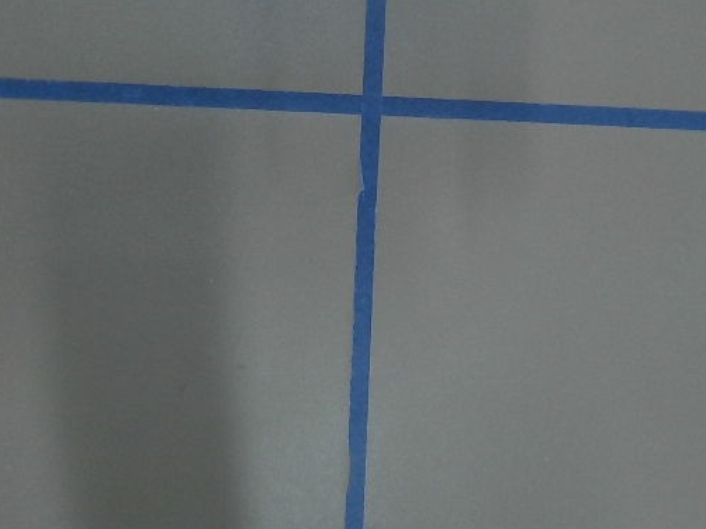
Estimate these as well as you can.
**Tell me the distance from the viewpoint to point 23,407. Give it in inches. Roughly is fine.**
It's roughly 13 in from the lens.

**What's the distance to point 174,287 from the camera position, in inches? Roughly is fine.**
That's 13 in.

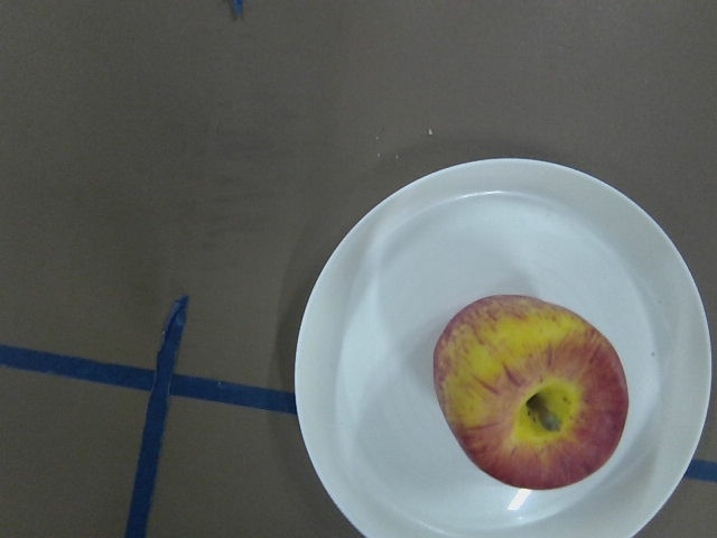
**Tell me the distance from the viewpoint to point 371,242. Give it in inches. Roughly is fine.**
It's roughly 9 in from the lens.

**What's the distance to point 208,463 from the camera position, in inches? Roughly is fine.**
That's 9 in.

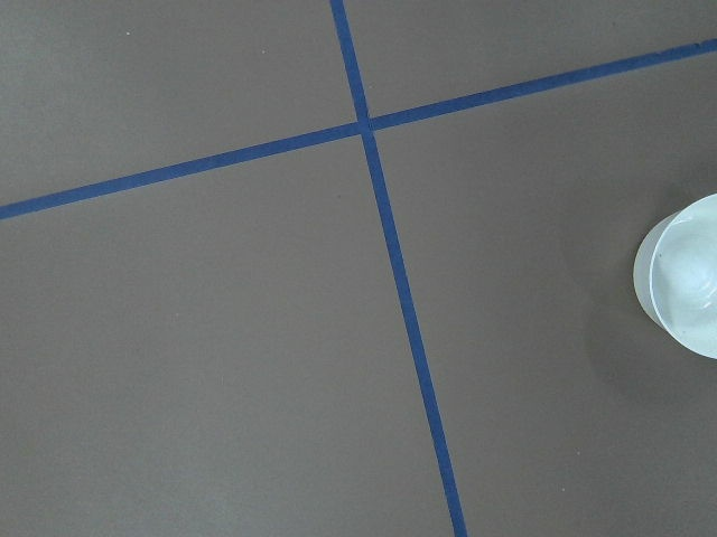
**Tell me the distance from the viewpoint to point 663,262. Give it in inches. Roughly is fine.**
It's roughly 16 in from the lens.

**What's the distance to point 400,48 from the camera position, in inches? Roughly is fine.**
That's 16 in.

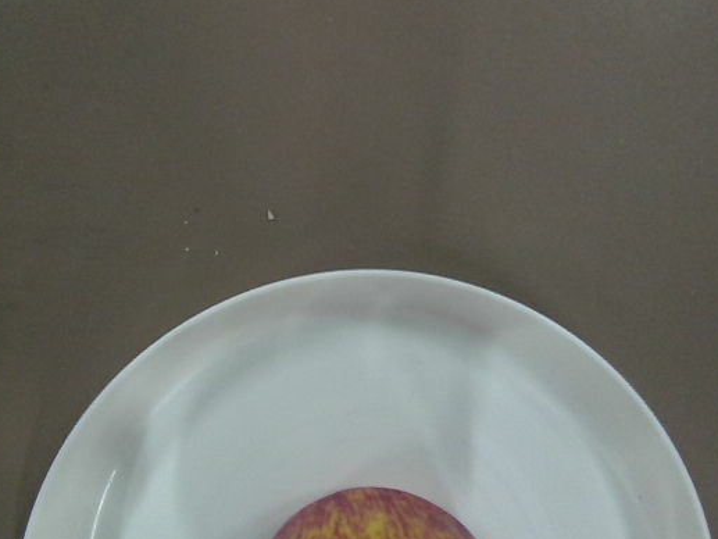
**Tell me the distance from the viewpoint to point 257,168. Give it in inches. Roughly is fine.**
It's roughly 7 in from the lens.

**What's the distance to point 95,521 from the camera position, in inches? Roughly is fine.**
That's 7 in.

